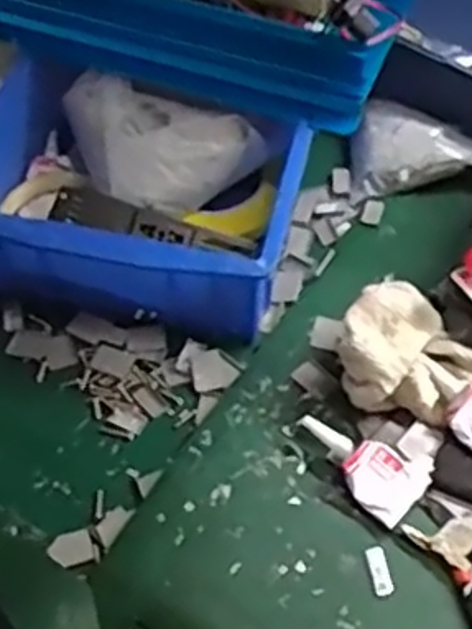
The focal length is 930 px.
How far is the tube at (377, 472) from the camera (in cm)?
50.9
